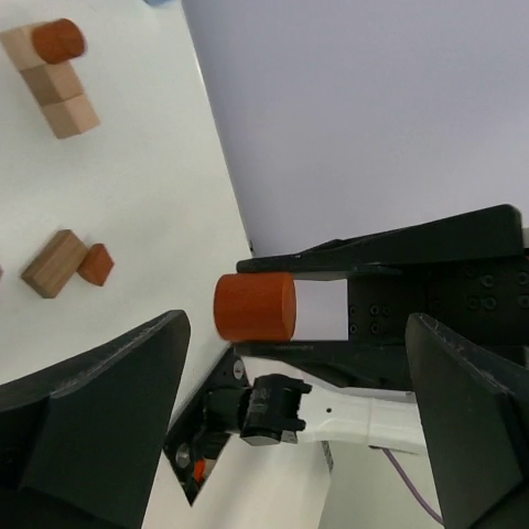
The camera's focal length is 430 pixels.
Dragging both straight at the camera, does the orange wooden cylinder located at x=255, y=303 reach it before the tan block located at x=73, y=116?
Yes.
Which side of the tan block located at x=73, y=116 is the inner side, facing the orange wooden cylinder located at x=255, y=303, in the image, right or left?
Right.
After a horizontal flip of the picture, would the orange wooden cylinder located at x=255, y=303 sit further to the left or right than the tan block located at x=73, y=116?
Left.
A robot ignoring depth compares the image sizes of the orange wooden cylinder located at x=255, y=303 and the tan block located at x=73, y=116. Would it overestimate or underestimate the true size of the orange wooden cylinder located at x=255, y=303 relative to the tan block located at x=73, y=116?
Overestimate.
